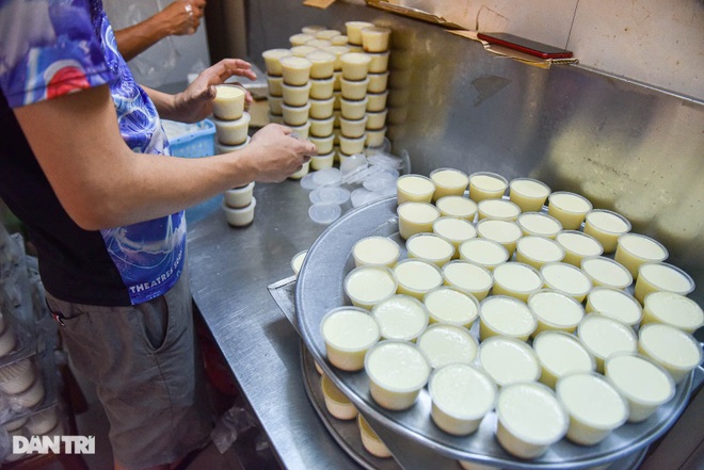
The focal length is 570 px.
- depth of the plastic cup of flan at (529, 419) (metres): 0.562
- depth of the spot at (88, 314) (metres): 0.713
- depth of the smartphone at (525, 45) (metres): 0.801
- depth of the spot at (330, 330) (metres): 0.633
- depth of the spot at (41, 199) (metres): 0.615
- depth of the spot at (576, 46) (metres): 0.787
